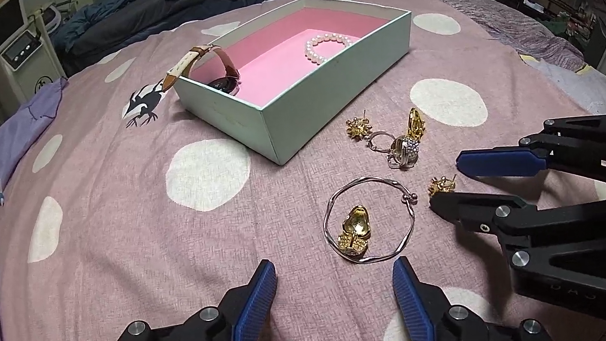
### To put the gold earring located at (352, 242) at the box located at (288, 96), which way in the frame must it move? Answer with up or down.
up

### Is a finger opening of 0.033 meters too small for the gold earring? (yes/no)
No.

